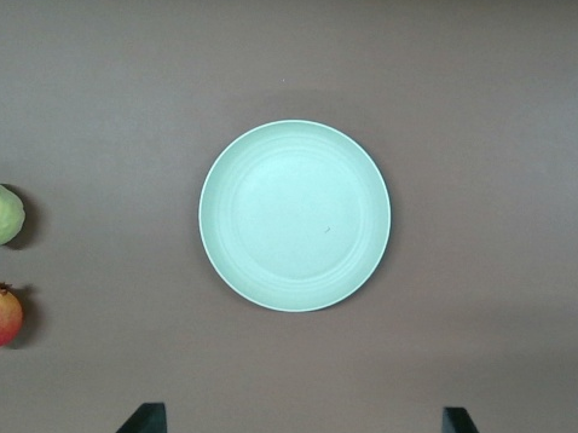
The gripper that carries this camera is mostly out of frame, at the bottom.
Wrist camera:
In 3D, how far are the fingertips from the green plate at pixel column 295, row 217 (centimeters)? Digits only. 41.5
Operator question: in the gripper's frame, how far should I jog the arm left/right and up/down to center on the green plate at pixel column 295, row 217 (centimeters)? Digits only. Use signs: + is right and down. (-3.8, -4.6)
